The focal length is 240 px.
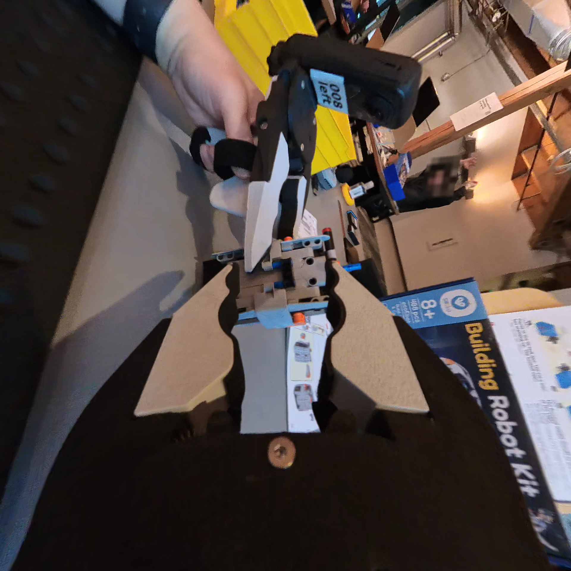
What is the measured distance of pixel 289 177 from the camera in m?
0.222

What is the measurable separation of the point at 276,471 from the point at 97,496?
35mm

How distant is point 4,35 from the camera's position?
12.7cm

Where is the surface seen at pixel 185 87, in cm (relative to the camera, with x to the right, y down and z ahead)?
(-8.4, -16.7, 20.2)

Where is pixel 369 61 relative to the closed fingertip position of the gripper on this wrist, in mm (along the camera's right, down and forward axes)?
(60, -143, 14)

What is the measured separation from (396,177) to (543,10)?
131.39 inches

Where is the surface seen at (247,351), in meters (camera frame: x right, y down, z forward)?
(-0.039, 0.068, 0.247)

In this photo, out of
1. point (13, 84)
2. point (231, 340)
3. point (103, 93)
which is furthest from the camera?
point (103, 93)

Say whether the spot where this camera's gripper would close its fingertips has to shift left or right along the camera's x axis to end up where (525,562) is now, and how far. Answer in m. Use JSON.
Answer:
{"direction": "right", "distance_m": 0.041}

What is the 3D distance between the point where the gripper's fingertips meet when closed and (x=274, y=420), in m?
0.185

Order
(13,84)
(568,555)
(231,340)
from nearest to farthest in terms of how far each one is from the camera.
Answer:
1. (231,340)
2. (13,84)
3. (568,555)

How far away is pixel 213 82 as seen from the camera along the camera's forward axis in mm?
183

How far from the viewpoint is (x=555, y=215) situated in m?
4.499

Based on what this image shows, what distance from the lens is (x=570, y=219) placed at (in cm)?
453.8

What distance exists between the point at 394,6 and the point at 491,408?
372.7 cm

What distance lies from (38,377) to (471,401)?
0.175 metres

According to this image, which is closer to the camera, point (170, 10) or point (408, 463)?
point (408, 463)

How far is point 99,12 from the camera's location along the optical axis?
17.8cm

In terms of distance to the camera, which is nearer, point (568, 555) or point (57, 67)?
point (57, 67)

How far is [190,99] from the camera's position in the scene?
0.690 feet

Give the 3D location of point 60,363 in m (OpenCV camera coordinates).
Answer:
(-0.121, 0.042, 0.129)

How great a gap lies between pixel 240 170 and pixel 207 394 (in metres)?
0.166

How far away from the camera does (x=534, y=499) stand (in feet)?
0.875

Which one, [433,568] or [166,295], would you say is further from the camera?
[166,295]

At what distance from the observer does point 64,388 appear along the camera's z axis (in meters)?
0.128

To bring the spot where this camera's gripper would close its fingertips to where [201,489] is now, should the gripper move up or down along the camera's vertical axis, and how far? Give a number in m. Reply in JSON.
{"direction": "down", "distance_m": 0.052}
